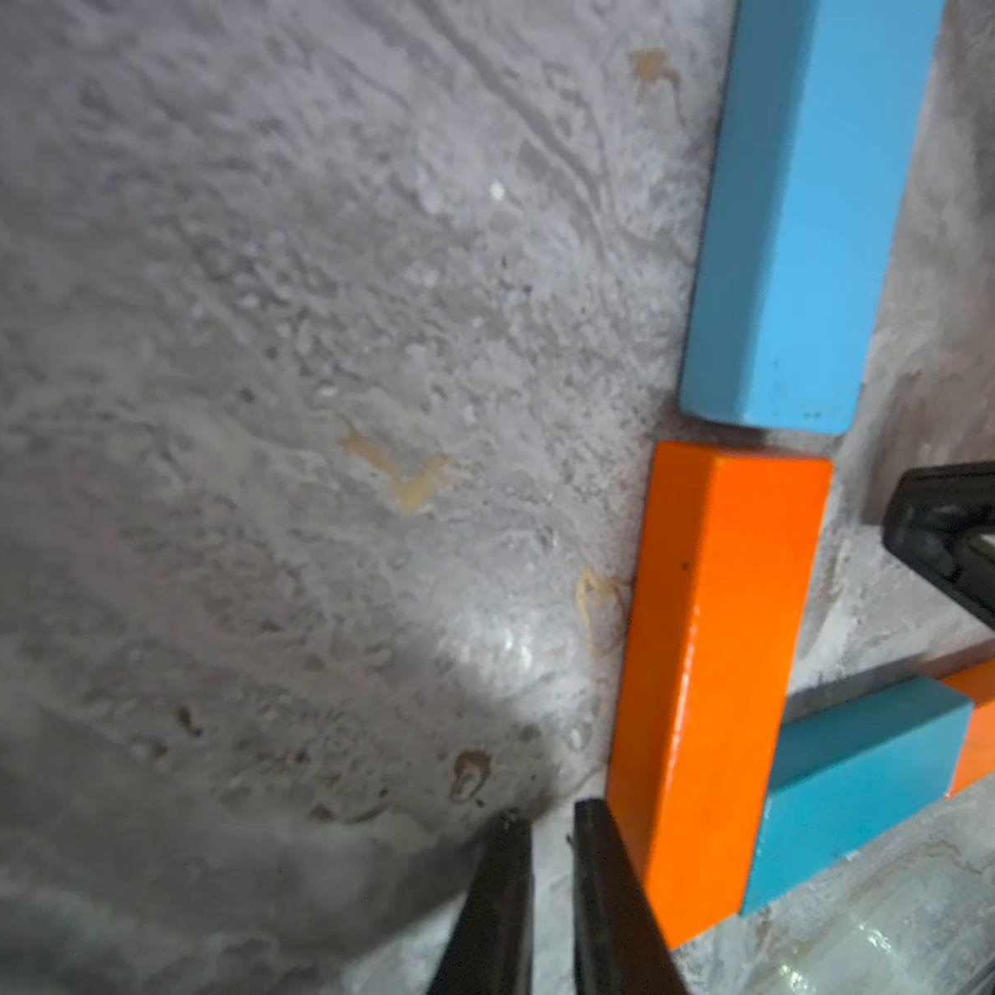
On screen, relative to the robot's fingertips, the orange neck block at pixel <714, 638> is higher.
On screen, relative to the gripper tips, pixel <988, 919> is lower.
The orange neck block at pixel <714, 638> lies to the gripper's right.
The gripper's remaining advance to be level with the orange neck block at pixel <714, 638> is 9 millimetres.
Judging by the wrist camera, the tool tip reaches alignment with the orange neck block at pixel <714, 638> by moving up.
